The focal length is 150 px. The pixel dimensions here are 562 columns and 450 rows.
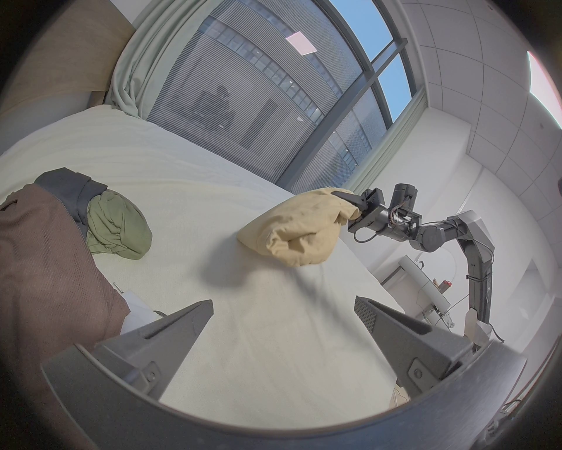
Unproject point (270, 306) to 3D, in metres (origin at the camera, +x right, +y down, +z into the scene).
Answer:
(-0.021, 0.163, 0.286)

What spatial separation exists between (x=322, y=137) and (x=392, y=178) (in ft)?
4.265

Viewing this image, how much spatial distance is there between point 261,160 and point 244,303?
1.331 meters

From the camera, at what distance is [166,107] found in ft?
2.240

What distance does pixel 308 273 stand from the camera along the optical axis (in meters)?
0.470

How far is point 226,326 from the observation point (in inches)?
7.90

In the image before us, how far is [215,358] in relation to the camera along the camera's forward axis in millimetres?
151

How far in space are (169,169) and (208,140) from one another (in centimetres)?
77.3

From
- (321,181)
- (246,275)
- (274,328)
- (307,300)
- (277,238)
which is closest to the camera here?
(277,238)

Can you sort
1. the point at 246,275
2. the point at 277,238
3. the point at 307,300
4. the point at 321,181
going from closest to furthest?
the point at 277,238
the point at 246,275
the point at 307,300
the point at 321,181

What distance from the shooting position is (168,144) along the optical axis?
558mm

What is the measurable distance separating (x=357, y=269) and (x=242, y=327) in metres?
0.876

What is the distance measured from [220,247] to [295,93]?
4.545 ft

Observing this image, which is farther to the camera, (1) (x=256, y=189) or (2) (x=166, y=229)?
(1) (x=256, y=189)

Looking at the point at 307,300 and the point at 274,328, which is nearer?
the point at 274,328

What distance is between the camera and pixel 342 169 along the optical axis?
69.58 inches

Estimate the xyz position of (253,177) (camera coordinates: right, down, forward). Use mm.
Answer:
(-198, -347, 1050)

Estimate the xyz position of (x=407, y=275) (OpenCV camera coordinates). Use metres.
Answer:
(1.923, 0.750, 1.830)

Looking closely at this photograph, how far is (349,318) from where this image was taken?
40.6 centimetres

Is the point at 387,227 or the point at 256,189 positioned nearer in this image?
the point at 387,227

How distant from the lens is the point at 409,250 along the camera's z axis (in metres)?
1.712

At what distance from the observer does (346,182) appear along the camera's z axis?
177.4cm

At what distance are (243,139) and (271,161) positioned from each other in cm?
35.4
